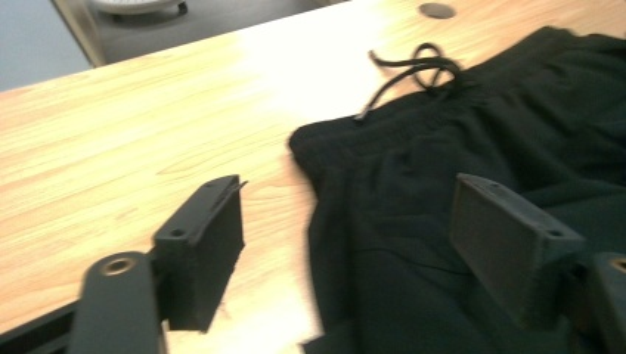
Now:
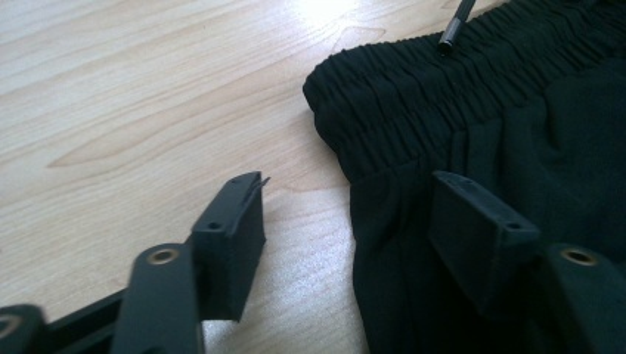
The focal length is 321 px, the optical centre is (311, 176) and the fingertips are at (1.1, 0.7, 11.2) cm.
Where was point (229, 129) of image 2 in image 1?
[246, 158]
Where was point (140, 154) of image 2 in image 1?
[201, 168]
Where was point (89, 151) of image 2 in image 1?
[176, 167]
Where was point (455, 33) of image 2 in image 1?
[364, 115]
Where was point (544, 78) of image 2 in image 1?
[408, 135]
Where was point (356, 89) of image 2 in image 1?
[311, 139]
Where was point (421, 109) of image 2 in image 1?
[346, 147]
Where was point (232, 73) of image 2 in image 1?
[247, 131]
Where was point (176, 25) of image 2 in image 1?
[218, 108]
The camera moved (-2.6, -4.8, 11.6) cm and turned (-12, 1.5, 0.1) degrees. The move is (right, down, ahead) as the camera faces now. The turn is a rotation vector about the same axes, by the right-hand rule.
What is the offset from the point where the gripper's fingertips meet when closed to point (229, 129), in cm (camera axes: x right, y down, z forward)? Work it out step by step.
Match in image 1: (246, 158)
Lens distortion: small
With the camera's turn undone = (246, 158) rotated by (12, -1.5, -0.1) degrees = (235, 89)
Disparity in y = 89 - 129 = -40 px
Pixels from centre = 89 - 176 = -87 px
Depth = (focal length * move down - pixels from centre * move ahead) / disparity = (321 * (-4.8) - (-87) * 11.6) / (-40) = (-1540.8 - (-1009.2)) / (-40) = -531.6 / (-40) = 13.3 cm
Right of the camera = (x - centre x) * depth / focal length = (229 - 311) * 13.3 / 321 = -3.4 cm
Down from the camera = (y - centre y) * depth / focal length = (129 - 176) * 13.3 / 321 = -1.9 cm
Offset = (right, down, depth) - fingertips = (-3.4, -1.9, 13.3) - (1.1, 0.7, 11.2) = (-4.5, -2.6, 2.1) cm
Would closing now pinch that exact spot? no
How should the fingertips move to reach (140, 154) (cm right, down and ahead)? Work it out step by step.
Match in image 1: (201, 168)
Lens distortion: small
With the camera's turn undone = (201, 168) rotated by (12, -1.5, -0.1) degrees = (188, 99)
Disparity in y = 99 - 154 = -55 px
Pixels from centre = 99 - 176 = -77 px
Depth = (focal length * move down - pixels from centre * move ahead) / disparity = (321 * (-4.8) - (-77) * 11.6) / (-55) = (-1540.8 - (-893.2)) / (-55) = -647.6 / (-55) = 11.8 cm
Right of the camera = (x - centre x) * depth / focal length = (140 - 311) * 11.8 / 321 = -6.3 cm
Down from the camera = (y - centre y) * depth / focal length = (154 - 176) * 11.8 / 321 = -0.8 cm
Offset = (right, down, depth) - fingertips = (-6.3, -0.8, 11.8) - (1.1, 0.7, 11.2) = (-7.4, -1.5, 0.6) cm
Would closing now pinch that exact spot? no
